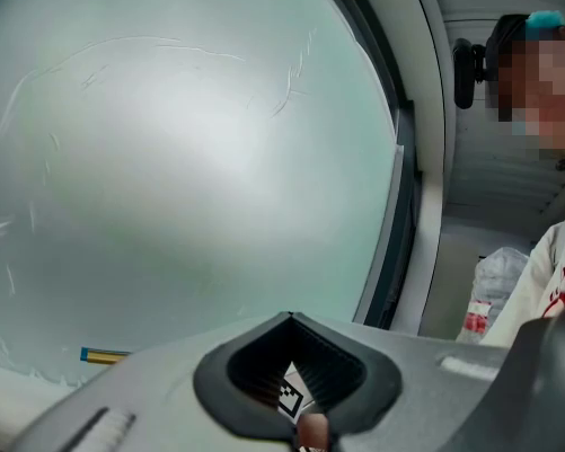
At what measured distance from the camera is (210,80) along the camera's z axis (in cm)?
18.9

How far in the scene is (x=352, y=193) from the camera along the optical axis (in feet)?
1.710

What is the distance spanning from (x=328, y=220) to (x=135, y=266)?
41.0cm

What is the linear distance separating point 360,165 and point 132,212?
62.0cm

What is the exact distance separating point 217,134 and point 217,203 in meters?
0.098

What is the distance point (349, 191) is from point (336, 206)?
8.9 centimetres

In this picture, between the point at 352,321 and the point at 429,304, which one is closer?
the point at 352,321

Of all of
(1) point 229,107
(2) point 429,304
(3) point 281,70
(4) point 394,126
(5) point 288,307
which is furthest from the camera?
(2) point 429,304

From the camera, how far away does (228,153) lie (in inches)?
9.10

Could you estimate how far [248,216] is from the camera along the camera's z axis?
271 mm

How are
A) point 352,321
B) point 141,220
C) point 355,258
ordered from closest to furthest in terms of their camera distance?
point 141,220 < point 355,258 < point 352,321

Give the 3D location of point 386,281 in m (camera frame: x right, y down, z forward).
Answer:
(0.527, 0.282, 0.756)

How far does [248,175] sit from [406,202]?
0.953 meters

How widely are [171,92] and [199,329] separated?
340mm

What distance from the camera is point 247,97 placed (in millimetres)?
233

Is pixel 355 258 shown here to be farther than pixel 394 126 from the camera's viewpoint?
No

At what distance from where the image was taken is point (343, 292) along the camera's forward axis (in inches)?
23.14

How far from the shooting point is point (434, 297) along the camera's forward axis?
1.160 meters

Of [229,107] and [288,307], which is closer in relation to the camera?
[229,107]

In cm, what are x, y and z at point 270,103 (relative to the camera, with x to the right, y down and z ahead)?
(-2.3, -21.8, 26.3)

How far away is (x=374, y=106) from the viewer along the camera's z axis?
24.34 inches

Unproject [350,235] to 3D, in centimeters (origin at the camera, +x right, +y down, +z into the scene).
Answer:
(23.0, 3.1, 55.0)

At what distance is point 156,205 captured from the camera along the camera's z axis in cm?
17.8
